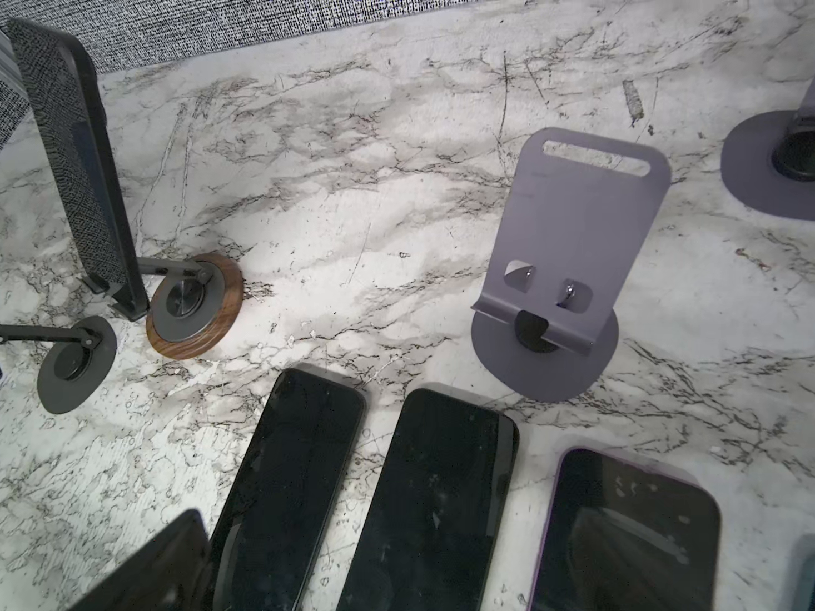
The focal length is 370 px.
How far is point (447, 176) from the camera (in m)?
0.313
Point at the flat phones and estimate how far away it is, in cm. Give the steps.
Location: (427, 520)
Opposite edges: (365, 523), (492, 554)
Size in pixels = √((492 − 365)² + (554 − 523)²) = 131 px
True size ≈ 7.2 cm
Depth = focal length × true size ÷ size in pixels = 370 × 7.2 ÷ 131 = 20.3 cm
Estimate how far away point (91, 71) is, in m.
0.182
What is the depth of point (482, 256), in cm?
27.5
